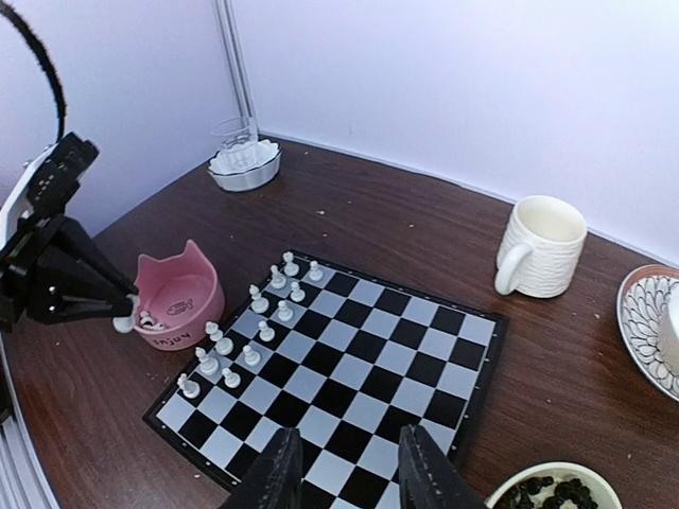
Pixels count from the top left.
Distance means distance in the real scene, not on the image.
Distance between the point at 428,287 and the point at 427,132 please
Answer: 30.5 centimetres
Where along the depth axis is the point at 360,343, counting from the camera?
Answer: 35.3 centimetres
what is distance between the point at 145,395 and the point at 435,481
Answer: 37.9 centimetres
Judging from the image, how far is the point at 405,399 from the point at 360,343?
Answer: 7.6 centimetres
